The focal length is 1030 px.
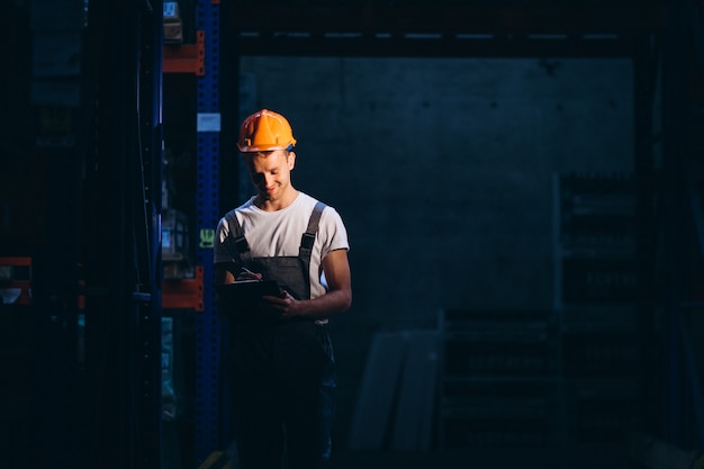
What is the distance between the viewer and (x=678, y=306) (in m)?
7.84

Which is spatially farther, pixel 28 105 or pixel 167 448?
pixel 167 448

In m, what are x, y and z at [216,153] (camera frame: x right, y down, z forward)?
(-0.93, -0.56, 7.08)

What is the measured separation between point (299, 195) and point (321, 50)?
479 centimetres

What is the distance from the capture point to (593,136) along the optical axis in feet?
38.9

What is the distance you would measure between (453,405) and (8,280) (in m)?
5.23

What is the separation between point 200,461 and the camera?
7.10 m

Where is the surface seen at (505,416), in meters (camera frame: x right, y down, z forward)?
(1.55, 1.84, 10.44)

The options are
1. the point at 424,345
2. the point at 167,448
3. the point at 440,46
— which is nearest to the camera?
the point at 167,448

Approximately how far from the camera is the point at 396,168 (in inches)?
467

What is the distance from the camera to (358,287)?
11703 millimetres

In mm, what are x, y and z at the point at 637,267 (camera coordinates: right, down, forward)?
(2543, 291, 9195)

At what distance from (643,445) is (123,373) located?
17.8 feet

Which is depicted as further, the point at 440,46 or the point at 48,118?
the point at 440,46

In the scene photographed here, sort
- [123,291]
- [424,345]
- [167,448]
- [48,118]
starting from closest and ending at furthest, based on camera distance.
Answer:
[48,118] < [123,291] < [167,448] < [424,345]

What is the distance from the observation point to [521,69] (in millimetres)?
11930

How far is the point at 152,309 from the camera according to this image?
516cm

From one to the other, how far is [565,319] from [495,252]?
1489 millimetres

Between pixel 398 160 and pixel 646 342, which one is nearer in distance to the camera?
pixel 646 342

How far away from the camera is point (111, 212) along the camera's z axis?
4.65 metres

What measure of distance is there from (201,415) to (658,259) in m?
6.06

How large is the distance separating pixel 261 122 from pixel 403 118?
7.42 metres

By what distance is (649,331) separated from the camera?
29.8 ft
